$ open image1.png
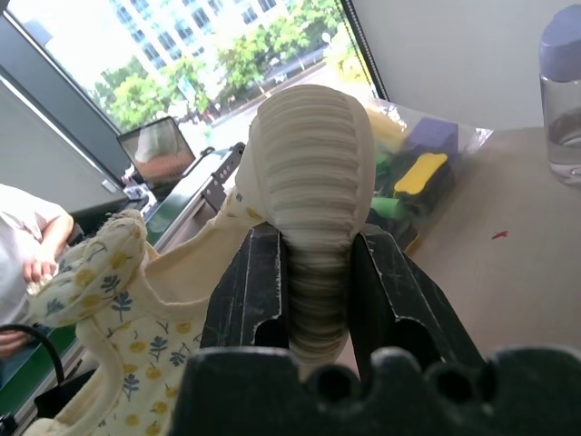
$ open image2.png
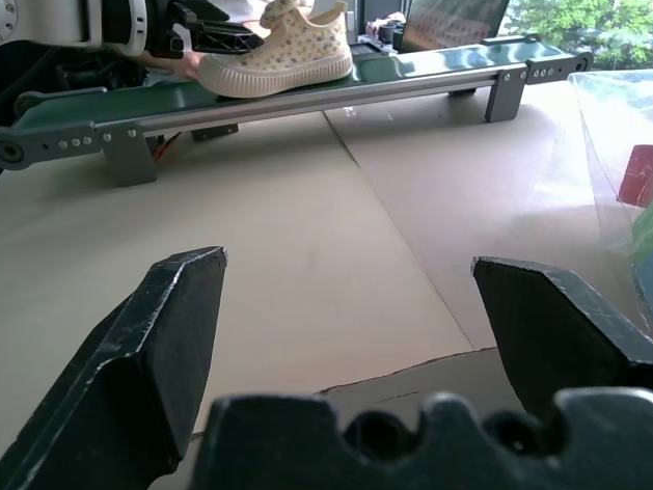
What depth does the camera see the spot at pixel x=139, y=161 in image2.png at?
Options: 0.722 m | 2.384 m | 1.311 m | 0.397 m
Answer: 0.397 m
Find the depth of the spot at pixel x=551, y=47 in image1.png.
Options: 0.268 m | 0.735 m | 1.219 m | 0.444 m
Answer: 0.268 m
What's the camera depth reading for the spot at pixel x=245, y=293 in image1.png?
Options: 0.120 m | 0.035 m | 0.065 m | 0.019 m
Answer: 0.065 m
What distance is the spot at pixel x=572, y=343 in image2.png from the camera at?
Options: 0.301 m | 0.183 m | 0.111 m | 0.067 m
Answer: 0.067 m
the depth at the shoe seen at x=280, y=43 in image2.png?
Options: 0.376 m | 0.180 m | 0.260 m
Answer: 0.376 m
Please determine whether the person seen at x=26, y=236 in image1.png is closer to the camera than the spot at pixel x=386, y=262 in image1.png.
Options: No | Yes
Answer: No
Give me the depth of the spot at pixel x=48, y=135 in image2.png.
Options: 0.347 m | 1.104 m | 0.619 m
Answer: 0.347 m
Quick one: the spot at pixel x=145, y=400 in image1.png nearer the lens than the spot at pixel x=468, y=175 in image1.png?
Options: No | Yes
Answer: Yes
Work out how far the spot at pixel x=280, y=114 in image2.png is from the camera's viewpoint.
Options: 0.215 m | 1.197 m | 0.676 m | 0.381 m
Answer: 0.381 m
